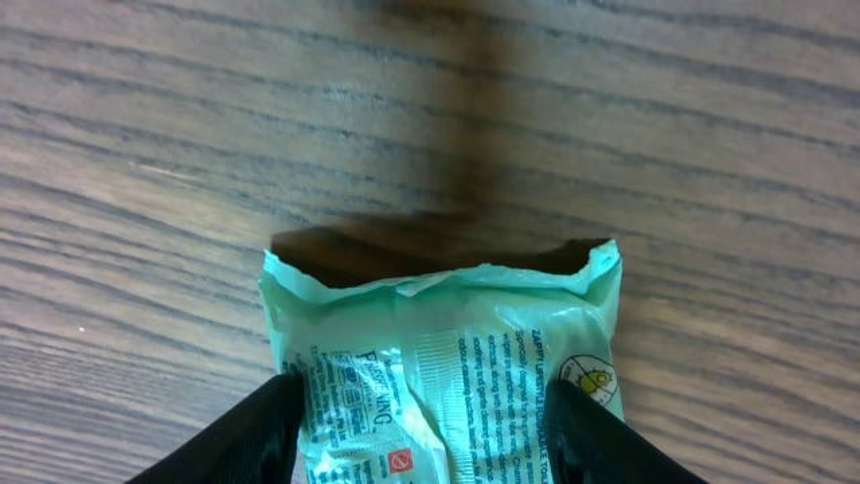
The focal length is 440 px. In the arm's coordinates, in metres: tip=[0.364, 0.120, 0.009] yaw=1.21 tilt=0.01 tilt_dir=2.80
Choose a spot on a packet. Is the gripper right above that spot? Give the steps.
Packet: at (427, 354)
Where the gripper would land: (425, 400)
Offset right in the picture: about 0.000 m
Offset up in the picture: about 0.013 m
Picture right, in the arm's axes = (cos(yaw), sin(yaw)) = (cos(1.21), sin(1.21)) = (0.353, 0.936)
Picture up, in the arm's axes = (-sin(yaw), cos(yaw)) = (-0.936, 0.353)
Move = offset right * picture right + offset up * picture up = 0.000 * (0.353, 0.936) + 0.013 * (-0.936, 0.353) = (-0.012, 0.005) m
Target = tip + move = (0.364, 0.120) + (-0.012, 0.005) = (0.352, 0.125) m
Length of the move = sqrt((-0.012)^2 + 0.005^2) = 0.013 m
Lined up (within 0.02 m)? 0.013 < 0.02, so yes
